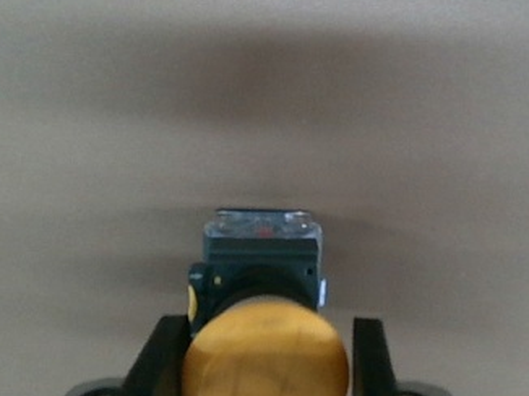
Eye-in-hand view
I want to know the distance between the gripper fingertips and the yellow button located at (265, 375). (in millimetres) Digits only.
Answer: 33
